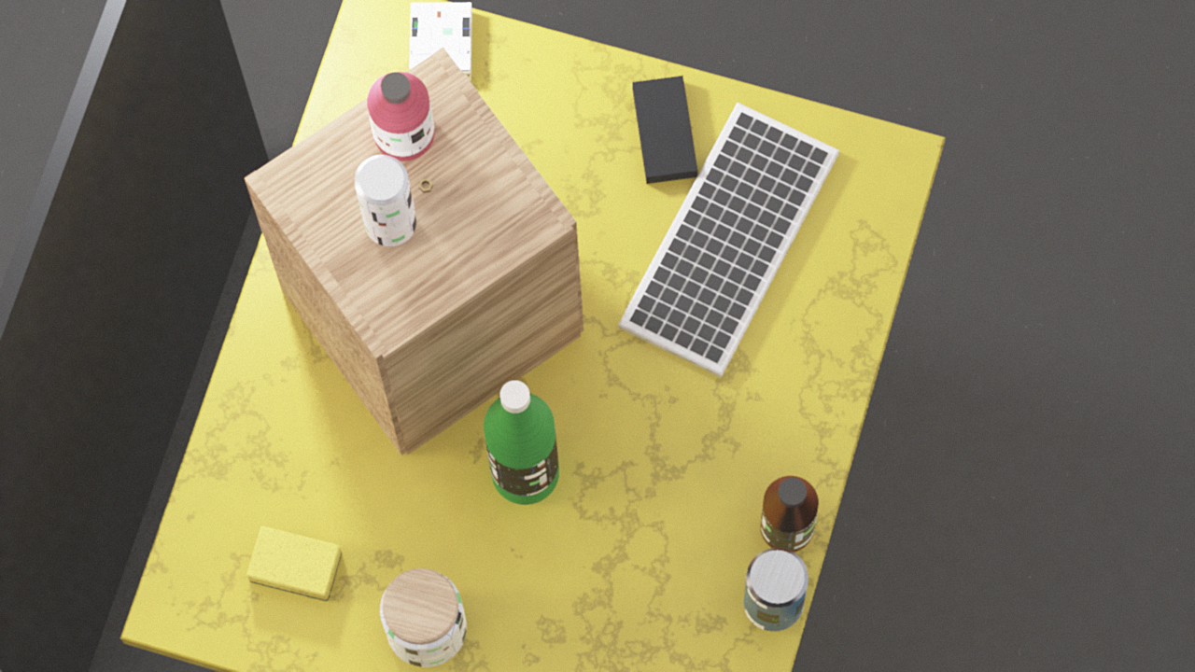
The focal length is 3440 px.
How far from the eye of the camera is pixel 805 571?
3.673 meters

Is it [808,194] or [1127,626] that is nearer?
[808,194]

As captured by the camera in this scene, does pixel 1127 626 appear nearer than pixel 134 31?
No

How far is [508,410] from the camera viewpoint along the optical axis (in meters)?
3.558

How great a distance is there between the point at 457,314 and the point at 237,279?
4.143 feet

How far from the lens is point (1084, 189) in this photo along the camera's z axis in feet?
15.625

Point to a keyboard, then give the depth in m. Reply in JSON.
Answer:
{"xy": [728, 240], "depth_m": 3.901}

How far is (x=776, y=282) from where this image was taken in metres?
3.899

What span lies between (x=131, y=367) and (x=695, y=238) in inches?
32.96

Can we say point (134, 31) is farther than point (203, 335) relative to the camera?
No

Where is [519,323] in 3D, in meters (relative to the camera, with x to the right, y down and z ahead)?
(-0.084, -0.014, 3.694)

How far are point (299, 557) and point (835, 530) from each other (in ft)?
3.476

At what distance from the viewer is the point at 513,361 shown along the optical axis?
380.1 cm

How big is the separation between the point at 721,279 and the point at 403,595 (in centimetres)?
52.8

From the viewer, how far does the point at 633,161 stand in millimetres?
3946

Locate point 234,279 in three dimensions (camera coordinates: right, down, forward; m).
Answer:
(-0.500, -0.078, 4.742)

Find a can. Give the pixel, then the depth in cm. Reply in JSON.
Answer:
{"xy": [775, 589], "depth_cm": 366.6}

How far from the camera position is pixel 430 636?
12.018 ft

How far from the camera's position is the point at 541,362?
3.871 meters
